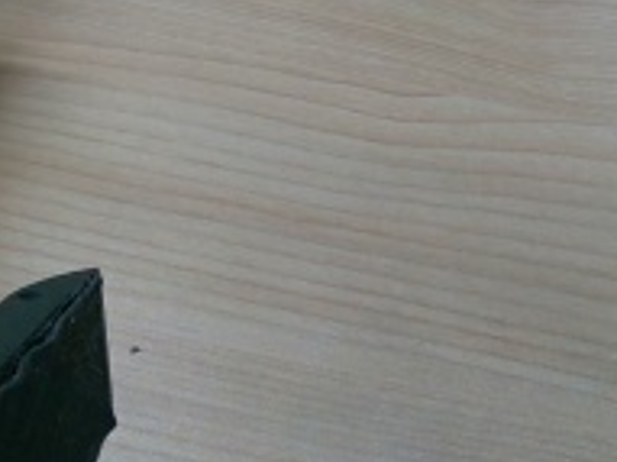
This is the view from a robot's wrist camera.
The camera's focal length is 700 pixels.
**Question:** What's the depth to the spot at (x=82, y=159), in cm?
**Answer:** 17.9 cm

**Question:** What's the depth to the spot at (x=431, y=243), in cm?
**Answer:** 16.1 cm

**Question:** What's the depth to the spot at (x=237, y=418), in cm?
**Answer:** 13.7 cm

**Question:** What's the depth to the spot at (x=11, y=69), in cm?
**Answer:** 20.0 cm

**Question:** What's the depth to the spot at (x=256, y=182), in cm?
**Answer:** 17.3 cm

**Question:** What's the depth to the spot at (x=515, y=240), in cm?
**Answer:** 16.1 cm

